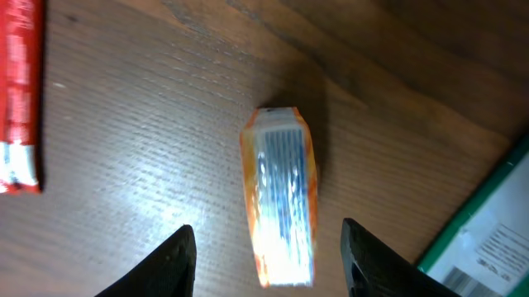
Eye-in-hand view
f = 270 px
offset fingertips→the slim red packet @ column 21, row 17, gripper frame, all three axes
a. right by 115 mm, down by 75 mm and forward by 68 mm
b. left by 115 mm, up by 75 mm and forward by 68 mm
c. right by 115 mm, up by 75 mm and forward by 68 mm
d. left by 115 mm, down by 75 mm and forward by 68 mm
b.
